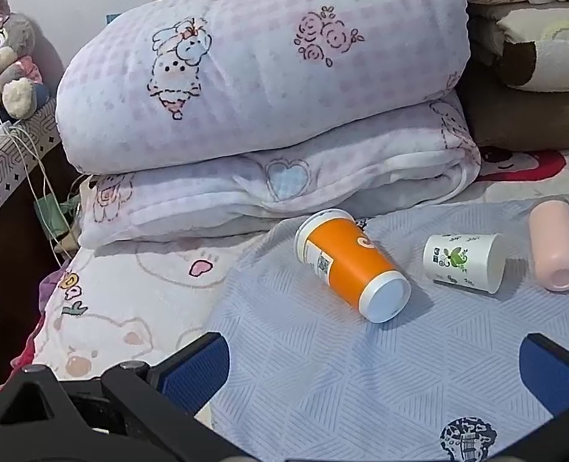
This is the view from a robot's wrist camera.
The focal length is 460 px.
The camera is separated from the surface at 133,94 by 592 millimeters.
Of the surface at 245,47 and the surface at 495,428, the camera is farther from the surface at 245,47.
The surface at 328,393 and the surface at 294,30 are 425 millimeters apart.
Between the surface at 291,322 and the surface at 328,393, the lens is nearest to the surface at 328,393.
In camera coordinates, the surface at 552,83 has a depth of 591 millimeters.
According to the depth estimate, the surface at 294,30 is 530 millimeters from the camera.
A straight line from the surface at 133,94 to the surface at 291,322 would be 375 millimeters long.
